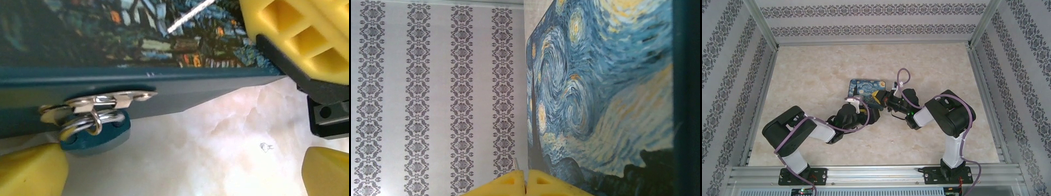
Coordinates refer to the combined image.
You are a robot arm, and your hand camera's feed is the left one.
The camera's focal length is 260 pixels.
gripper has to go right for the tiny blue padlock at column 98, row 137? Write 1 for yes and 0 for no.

0

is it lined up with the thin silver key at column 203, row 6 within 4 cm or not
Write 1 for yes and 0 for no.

0

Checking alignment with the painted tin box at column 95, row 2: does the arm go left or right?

For the painted tin box at column 95, row 2, it's left.

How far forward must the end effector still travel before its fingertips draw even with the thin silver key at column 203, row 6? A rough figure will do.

1 cm in the pointing direction.

